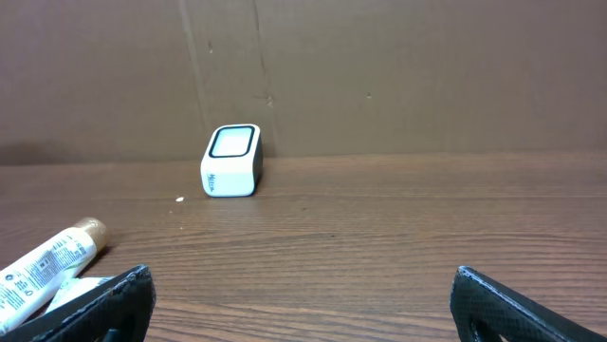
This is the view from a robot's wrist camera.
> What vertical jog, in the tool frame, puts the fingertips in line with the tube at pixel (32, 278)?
down by 17 cm
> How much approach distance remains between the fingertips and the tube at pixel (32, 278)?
17 cm
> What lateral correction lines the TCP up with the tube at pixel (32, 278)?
left by 29 cm
